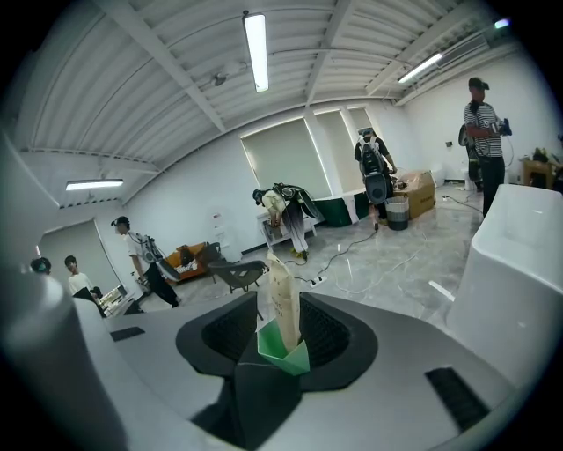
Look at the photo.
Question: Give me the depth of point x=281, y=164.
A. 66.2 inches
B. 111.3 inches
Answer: B

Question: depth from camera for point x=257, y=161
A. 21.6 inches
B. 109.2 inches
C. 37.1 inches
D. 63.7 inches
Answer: B

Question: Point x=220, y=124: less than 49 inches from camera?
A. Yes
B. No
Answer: B

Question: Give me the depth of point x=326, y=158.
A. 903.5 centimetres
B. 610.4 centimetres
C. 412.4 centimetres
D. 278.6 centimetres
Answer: D

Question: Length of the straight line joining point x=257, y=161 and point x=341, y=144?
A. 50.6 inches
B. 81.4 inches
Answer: B

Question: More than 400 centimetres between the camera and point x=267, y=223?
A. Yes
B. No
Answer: B

